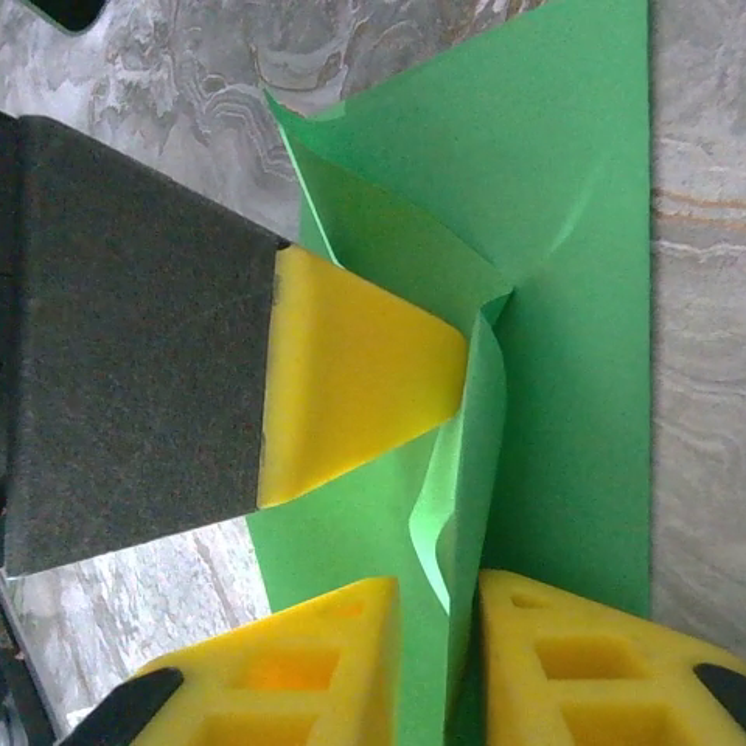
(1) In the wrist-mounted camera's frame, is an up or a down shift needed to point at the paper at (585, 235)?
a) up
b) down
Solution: a) up
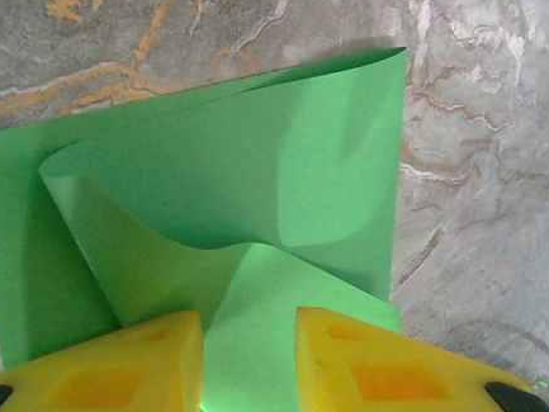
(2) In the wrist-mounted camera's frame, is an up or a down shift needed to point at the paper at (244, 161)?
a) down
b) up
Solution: b) up
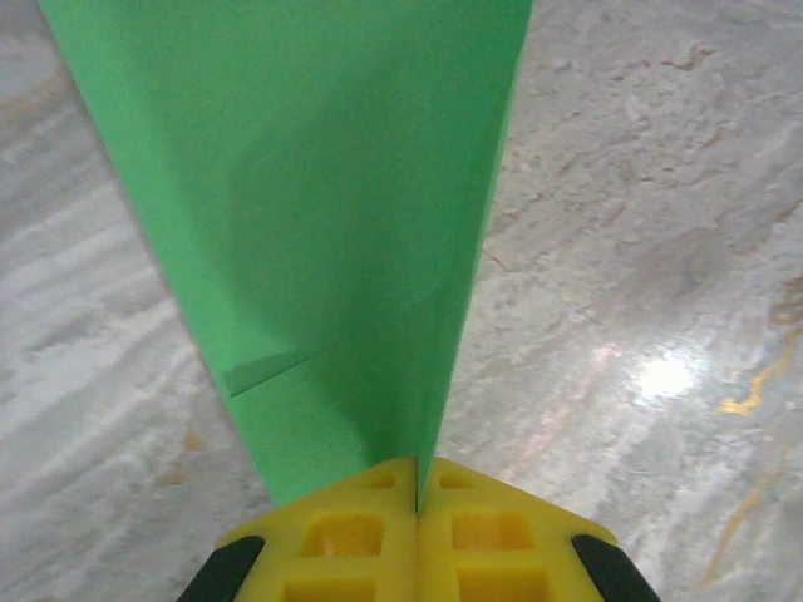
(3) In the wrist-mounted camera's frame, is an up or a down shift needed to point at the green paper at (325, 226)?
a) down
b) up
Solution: b) up
